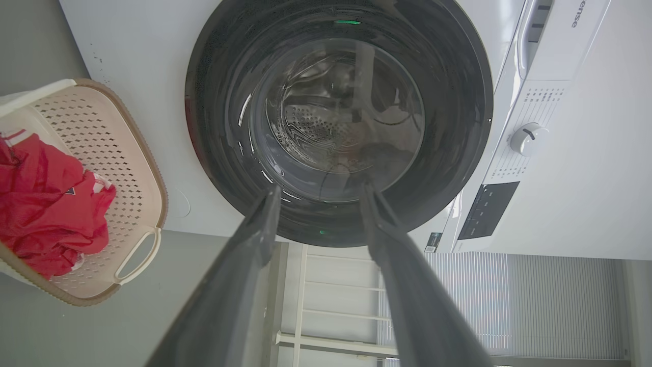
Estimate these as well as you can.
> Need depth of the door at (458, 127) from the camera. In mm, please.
388 millimeters
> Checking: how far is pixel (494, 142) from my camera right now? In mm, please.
437 millimeters
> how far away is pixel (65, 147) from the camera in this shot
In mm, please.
420 millimeters
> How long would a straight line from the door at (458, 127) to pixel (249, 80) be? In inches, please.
13.5 inches
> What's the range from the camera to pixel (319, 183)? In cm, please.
55.4 centimeters
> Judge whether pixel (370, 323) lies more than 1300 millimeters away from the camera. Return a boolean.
true
